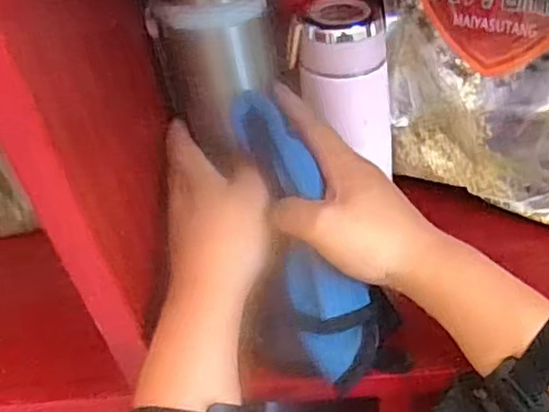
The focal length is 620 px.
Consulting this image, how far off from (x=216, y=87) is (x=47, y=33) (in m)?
0.14

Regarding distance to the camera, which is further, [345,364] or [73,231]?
[345,364]

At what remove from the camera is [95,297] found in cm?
35.4

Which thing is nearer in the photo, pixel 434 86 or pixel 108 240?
pixel 108 240

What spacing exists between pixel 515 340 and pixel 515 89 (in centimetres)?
21.9

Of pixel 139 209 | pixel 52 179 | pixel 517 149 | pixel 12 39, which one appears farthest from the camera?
pixel 517 149

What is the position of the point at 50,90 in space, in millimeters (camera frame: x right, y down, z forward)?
(-96, -50, 305)

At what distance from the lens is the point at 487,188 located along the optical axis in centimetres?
48.1

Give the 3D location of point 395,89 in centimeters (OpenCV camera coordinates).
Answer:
(10.2, -9.5, 51.3)

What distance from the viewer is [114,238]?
0.35 metres

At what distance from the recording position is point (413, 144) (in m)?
0.50

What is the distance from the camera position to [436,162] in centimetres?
49.4

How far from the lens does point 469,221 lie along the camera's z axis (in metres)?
0.52

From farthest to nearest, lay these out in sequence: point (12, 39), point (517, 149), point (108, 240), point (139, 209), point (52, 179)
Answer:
point (517, 149) → point (139, 209) → point (108, 240) → point (52, 179) → point (12, 39)

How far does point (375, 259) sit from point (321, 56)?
0.15 metres

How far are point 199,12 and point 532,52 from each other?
0.23 metres

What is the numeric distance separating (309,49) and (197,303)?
18.2 cm

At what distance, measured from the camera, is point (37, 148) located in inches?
11.82

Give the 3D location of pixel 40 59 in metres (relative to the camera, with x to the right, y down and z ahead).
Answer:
(-0.097, -0.062, 0.299)

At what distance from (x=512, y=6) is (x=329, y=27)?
5.41 inches

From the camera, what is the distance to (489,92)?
0.46 metres

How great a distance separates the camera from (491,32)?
448mm
